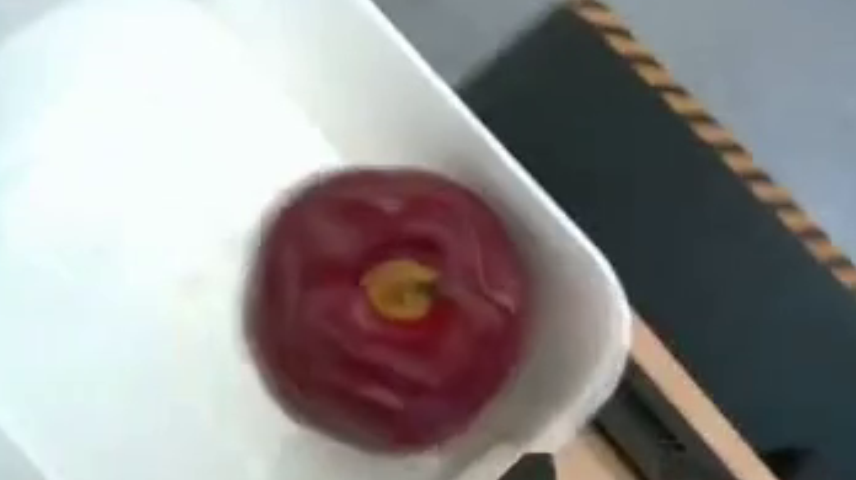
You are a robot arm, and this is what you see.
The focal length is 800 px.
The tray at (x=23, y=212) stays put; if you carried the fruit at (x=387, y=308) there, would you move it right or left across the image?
Left.
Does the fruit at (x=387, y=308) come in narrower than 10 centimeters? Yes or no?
Yes.
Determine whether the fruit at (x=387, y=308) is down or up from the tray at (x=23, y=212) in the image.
Down.
